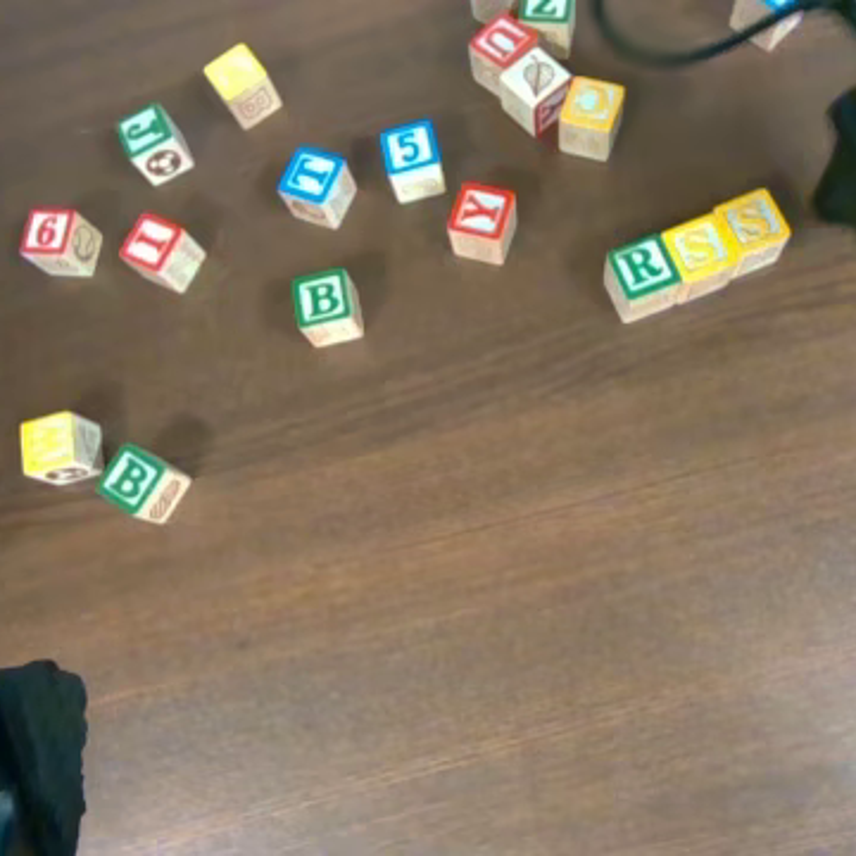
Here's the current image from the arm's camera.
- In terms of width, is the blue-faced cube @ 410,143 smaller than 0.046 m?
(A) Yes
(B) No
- A
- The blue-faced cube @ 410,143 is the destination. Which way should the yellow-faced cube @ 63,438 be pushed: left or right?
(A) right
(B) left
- A
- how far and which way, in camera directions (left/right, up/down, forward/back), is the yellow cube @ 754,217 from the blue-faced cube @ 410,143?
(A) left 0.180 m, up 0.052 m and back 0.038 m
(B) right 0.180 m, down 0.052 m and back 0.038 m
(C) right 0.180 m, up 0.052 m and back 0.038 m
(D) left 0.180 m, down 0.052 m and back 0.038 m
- B
